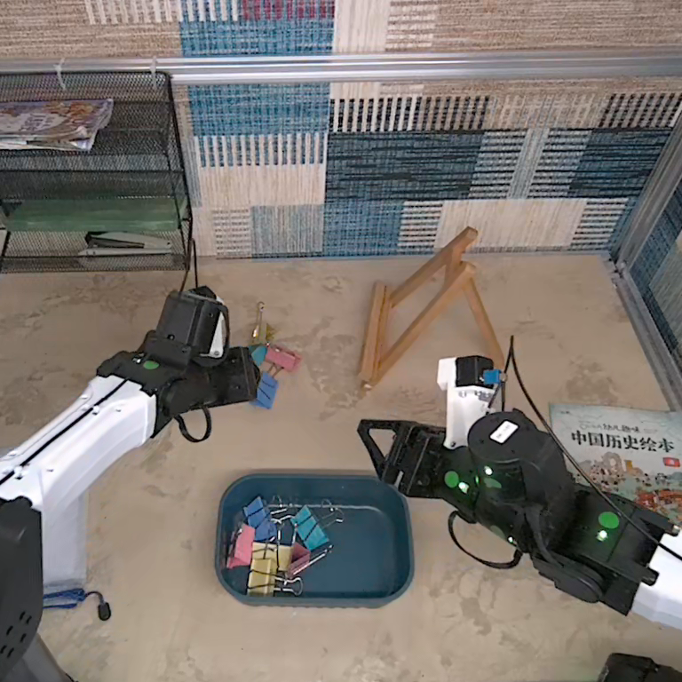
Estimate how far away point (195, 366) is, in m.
0.75
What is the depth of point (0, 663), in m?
0.46
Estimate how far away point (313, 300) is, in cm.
116.5
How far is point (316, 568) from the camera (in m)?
0.86
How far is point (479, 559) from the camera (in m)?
0.62
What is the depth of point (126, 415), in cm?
58.9
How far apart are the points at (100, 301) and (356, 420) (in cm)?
48.8
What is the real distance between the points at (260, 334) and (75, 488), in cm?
57.2
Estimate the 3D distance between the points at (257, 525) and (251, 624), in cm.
12.2
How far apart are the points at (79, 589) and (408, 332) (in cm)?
56.0
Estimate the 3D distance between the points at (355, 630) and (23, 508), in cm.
51.8
